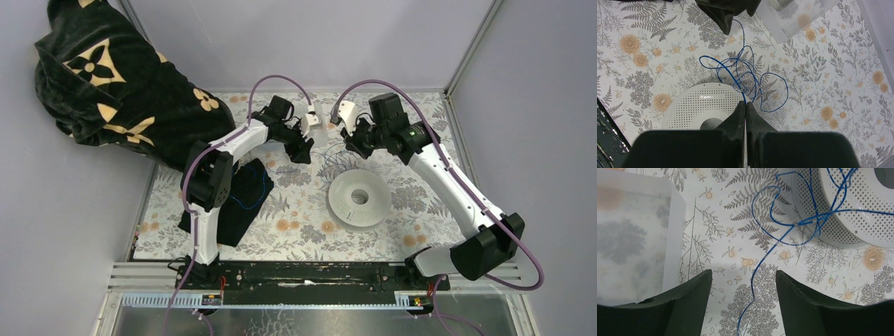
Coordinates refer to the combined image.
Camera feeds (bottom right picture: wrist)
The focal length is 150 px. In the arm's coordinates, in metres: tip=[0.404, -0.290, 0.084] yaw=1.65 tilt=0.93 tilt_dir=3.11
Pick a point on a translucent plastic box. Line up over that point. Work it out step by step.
Translucent plastic box: pixel (632, 238)
Going straight down, the gripper lands at: (737, 268)
Offset right in the picture: about -0.139 m
Offset up in the picture: about 0.040 m
Picture right, in the arm's axes = (cos(yaw), sin(yaw)) = (cos(1.65), sin(1.65)) = (-0.079, 0.997)
Picture up, in the arm's axes = (-sin(yaw), cos(yaw)) = (-0.997, -0.079)
Move = offset right * picture right + offset up * picture up = -0.139 * (-0.079, 0.997) + 0.040 * (-0.997, -0.079) = (-0.029, -0.142) m
Target = tip + move = (0.404, -0.290) + (-0.029, -0.142) = (0.375, -0.432) m
Distance to move = sqrt((-0.029)^2 + (-0.142)^2) = 0.145 m
Lined up already (within 0.02 m)? 0.145 >= 0.02, so no
